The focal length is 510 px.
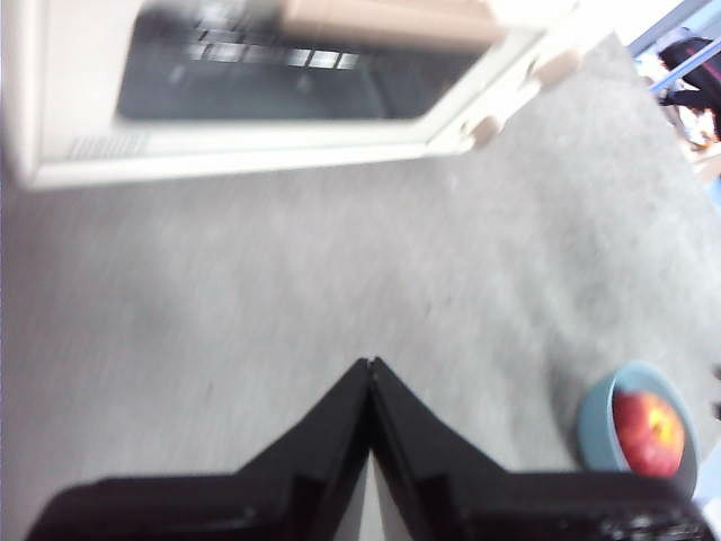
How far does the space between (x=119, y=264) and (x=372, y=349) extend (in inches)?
7.18

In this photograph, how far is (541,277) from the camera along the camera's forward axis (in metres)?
0.525

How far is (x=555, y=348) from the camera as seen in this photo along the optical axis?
1.629ft

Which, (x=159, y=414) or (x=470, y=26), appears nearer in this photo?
(x=470, y=26)

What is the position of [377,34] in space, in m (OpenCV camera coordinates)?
(0.004, -0.104, 0.226)

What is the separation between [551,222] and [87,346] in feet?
1.528

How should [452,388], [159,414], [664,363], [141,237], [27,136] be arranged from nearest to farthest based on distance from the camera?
[27,136], [159,414], [141,237], [452,388], [664,363]

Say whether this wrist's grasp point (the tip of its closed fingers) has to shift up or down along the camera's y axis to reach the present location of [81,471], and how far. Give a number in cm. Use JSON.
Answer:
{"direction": "down", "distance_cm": 7.4}

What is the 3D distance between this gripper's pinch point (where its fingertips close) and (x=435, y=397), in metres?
0.291

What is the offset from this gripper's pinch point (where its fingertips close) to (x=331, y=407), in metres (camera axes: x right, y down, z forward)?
(-0.008, -0.003, -0.021)

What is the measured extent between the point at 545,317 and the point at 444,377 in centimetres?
15.1

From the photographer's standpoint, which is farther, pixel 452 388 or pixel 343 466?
pixel 452 388

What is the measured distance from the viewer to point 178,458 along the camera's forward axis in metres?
0.292

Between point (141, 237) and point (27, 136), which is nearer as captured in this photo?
point (27, 136)

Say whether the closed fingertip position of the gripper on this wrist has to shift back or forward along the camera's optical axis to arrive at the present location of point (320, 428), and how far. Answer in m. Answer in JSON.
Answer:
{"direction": "back", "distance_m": 0.030}

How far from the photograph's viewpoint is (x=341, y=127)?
0.353 m

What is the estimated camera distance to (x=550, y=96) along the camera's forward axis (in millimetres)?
669

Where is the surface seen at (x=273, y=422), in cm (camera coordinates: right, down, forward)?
(-6.1, 9.7, 32.8)

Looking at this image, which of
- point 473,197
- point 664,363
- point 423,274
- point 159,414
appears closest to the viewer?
point 159,414

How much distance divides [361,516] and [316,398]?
24.6 centimetres

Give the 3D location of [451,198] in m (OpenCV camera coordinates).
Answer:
(0.080, -0.070, 0.497)

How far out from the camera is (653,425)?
425 millimetres

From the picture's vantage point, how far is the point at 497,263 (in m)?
0.497

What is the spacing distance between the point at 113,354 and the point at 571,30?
352 millimetres

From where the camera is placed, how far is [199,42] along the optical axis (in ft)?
0.748

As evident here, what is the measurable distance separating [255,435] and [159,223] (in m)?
0.151

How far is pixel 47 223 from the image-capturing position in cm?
30.3
